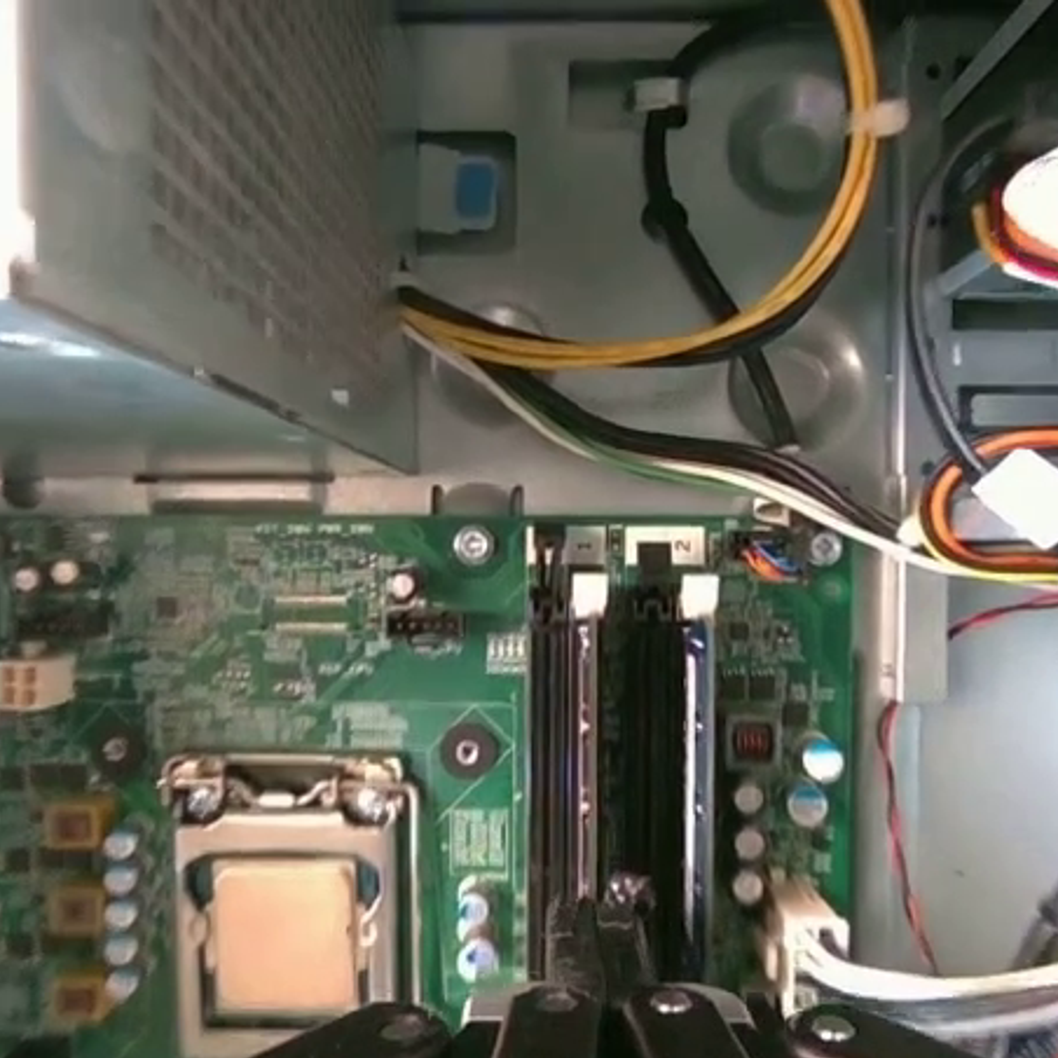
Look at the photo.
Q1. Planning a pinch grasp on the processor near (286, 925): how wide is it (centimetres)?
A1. 3.2 cm

